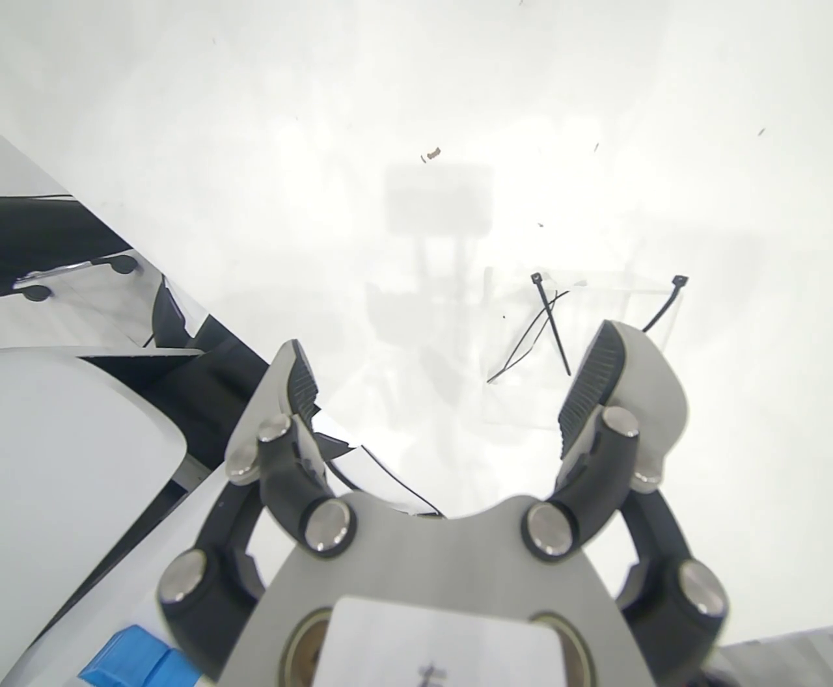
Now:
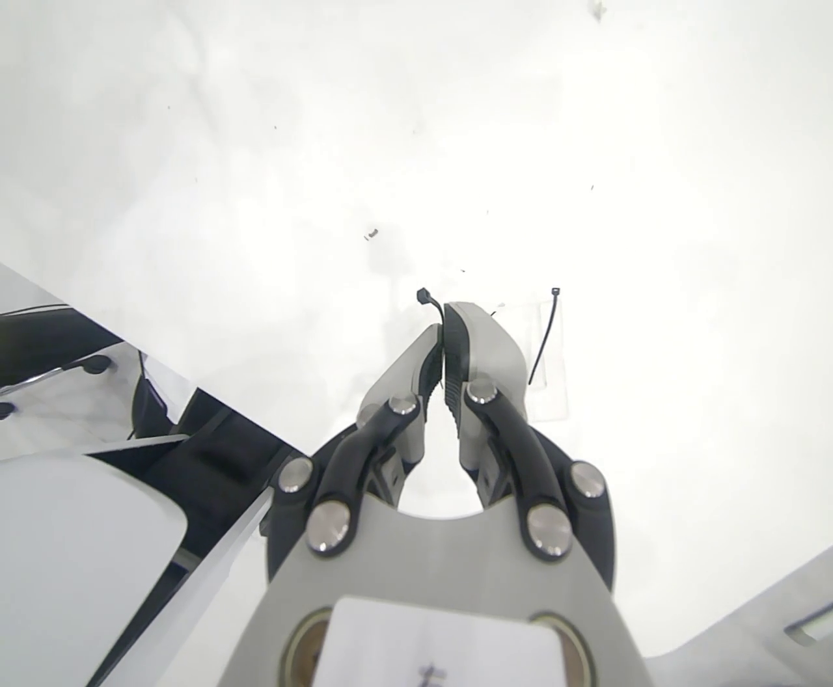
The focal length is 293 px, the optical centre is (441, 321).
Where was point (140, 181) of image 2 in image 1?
[147, 37]
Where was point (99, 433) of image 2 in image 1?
[125, 331]
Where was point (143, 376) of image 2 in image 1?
[163, 284]
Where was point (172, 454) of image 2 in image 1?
[186, 367]
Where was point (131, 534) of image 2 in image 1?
[126, 452]
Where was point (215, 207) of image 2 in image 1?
[235, 85]
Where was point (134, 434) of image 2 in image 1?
[153, 340]
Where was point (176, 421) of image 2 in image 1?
[193, 335]
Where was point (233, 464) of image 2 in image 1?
[244, 387]
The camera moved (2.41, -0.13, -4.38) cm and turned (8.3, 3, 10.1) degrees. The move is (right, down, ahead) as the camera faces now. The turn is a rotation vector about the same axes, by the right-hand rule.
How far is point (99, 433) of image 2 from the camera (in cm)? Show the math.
Same point in image 1: (125, 331)
Lens distortion: small
With the camera's turn undone = (125, 331) rotated by (-8.3, -3, -10.1) degrees = (90, 438)
Disparity in x = 90 - 99 = -9 px, too small to triangulate
Estimated depth ≈ 107.9 cm
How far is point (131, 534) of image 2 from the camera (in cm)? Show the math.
Same point in image 1: (126, 452)
Lens distortion: small
With the camera's turn undone = (126, 452) rotated by (-8.3, -3, -10.1) degrees = (93, 583)
Disparity in y = 583 - 534 = 49 px
Pixels from centre = 583 - 321 = 262 px
Depth = (focal length × move down - pixels from centre × move ahead) / disparity = (293 × (-0.13) - 262 × (-4.38)) / 49 = (-38.09 - (-1147.56)) / 49 = 1109.47 / 49 = 22.6 cm
